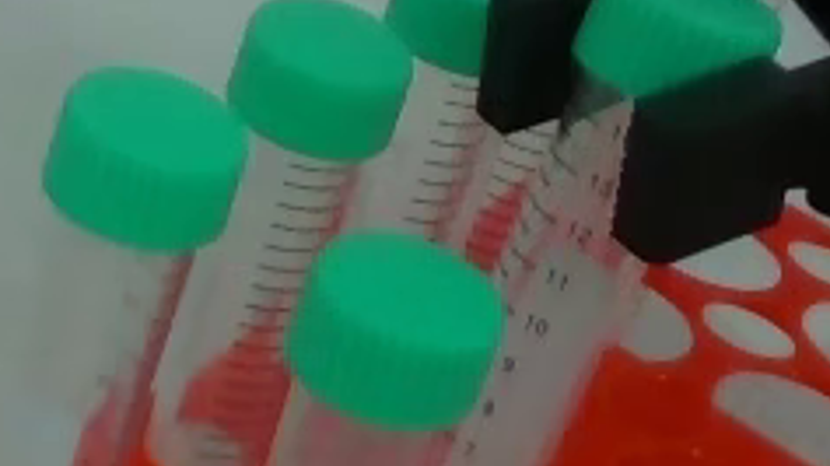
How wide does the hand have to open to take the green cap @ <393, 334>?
1.9 centimeters or so.
